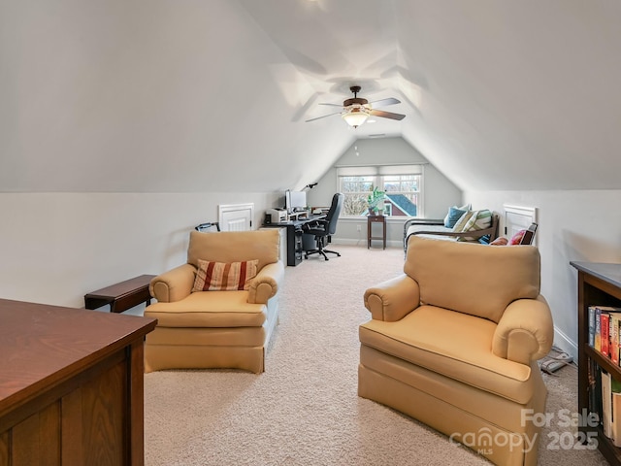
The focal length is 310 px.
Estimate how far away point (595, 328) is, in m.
1.406
